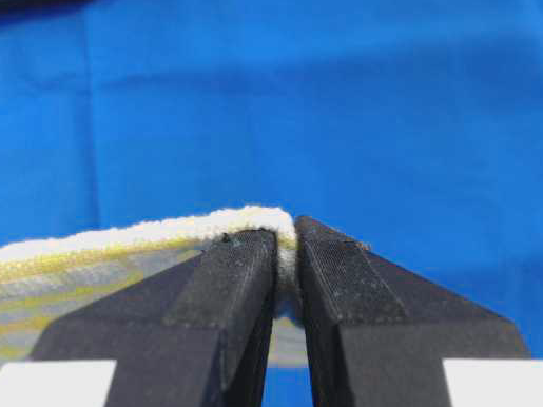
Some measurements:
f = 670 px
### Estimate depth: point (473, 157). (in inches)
12.9 inches

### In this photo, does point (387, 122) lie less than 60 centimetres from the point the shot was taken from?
Yes

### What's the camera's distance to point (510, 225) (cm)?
31.0 centimetres

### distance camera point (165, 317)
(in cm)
9.6 centimetres

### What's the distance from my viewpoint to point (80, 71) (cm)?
36.2 centimetres

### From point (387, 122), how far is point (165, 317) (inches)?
10.3 inches

